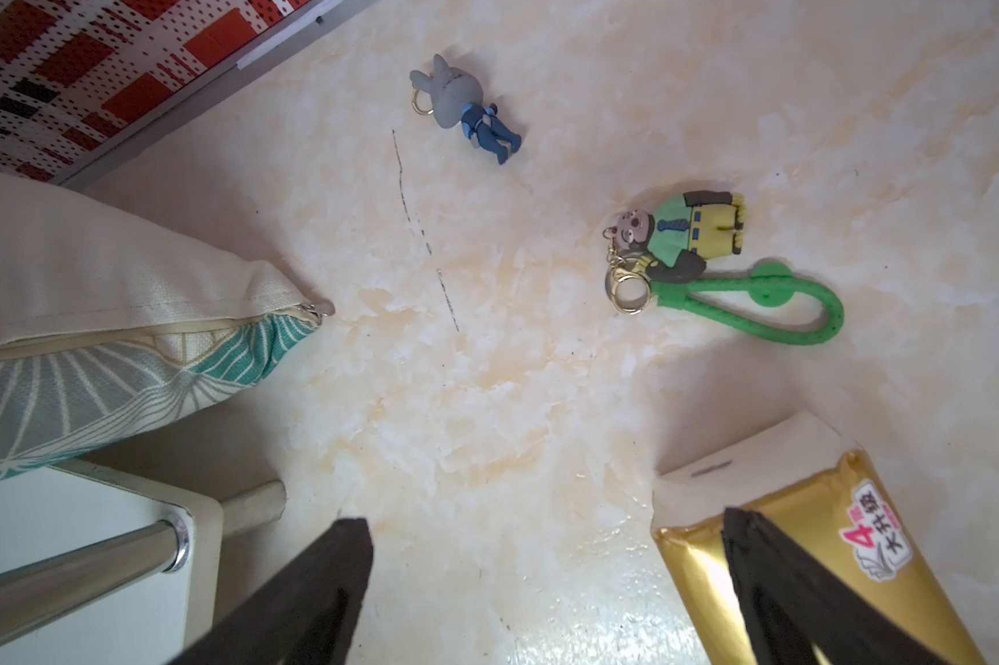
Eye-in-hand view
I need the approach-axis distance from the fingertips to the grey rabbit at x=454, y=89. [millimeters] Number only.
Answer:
210
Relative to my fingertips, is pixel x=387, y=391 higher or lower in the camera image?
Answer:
higher
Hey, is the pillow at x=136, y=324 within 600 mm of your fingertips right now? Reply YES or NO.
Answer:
YES
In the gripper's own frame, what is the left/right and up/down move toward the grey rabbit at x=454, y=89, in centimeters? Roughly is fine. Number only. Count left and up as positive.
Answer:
[+6, +10]
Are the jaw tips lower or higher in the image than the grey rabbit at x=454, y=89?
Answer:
lower
